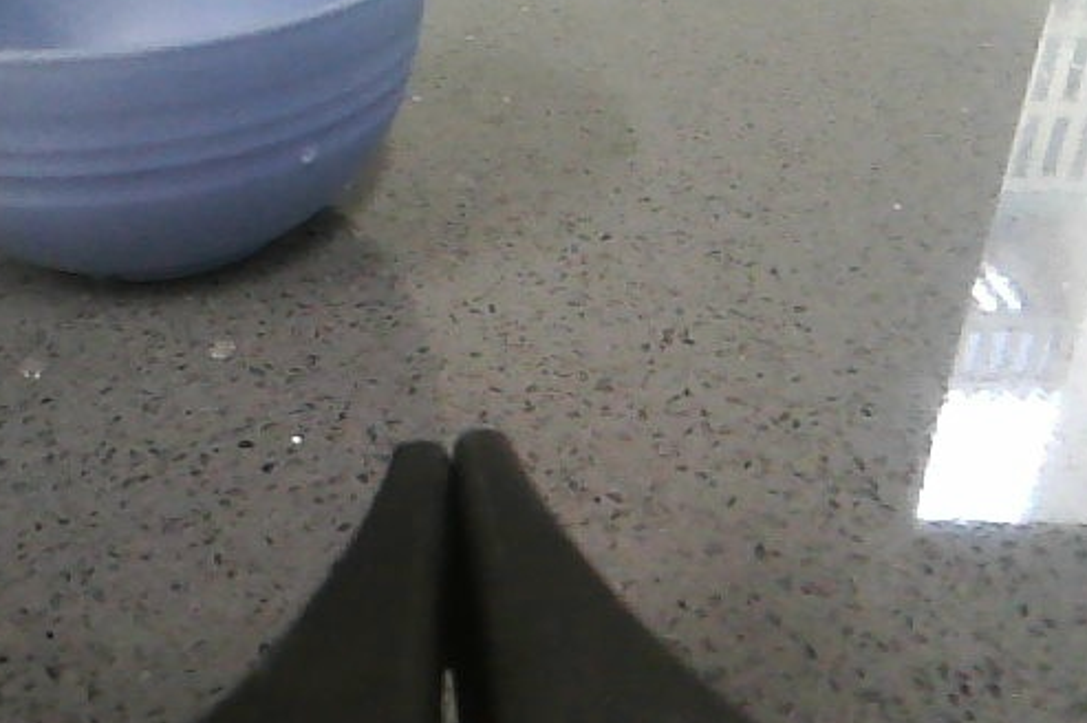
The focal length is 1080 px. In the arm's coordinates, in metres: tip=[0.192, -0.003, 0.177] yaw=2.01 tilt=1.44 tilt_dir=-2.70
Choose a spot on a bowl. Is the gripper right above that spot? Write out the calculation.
Bowl: at (106, 73)
Spot straight below the gripper: below the image
Error right in the image ≈ -0.063 m
Error up in the image ≈ 0.101 m
Image right, in the arm's axes = (cos(yaw), sin(yaw)) = (cos(2.01), sin(2.01)) = (-0.425, 0.905)
Image up, in the arm's axes = (-sin(yaw), cos(yaw)) = (-0.905, -0.425)
Move = error right · image right + error up · image up = -0.063 · (-0.425, 0.905) + 0.101 · (-0.905, -0.425) = (-0.065, -0.100) m
Target = tip + move = (0.192, -0.003) + (-0.065, -0.100) = (0.127, -0.103) m
Length of the move = √((-0.065)² + (-0.100)²) = 0.119 m
Lined up (within 0.02 m)? 0.119 ≥ 0.02, so no
